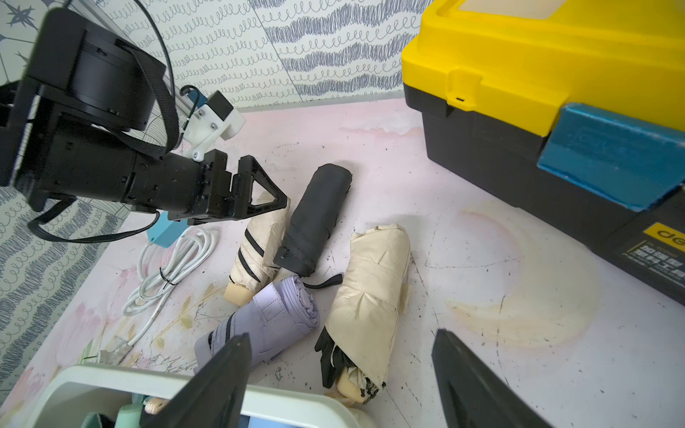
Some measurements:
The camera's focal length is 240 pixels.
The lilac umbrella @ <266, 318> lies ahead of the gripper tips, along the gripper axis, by 134 mm.
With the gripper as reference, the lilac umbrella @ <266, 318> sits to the left.
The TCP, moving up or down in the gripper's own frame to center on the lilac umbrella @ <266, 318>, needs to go 144 mm down.
